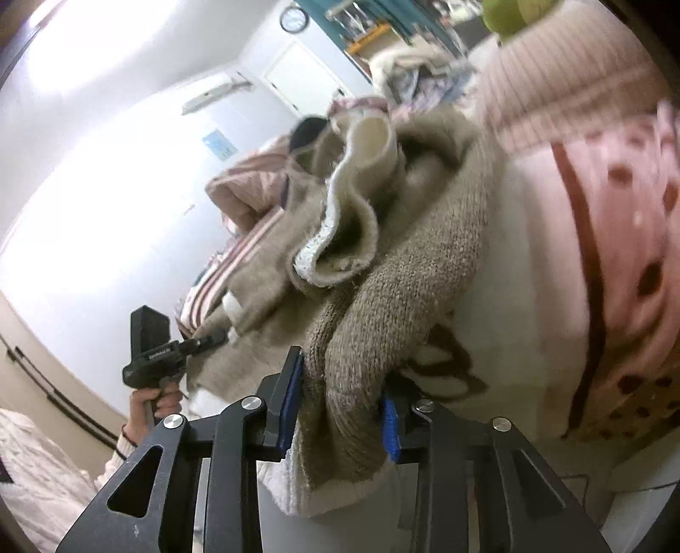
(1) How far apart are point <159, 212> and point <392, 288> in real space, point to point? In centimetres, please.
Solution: 282.0 cm
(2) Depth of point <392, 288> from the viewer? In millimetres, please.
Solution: 82 mm
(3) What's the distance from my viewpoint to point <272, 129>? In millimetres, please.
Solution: 3033 mm
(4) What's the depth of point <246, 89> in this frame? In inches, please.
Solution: 109.2 in
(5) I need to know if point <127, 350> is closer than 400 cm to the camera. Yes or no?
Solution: yes
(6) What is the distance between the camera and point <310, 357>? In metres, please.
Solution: 0.097 m
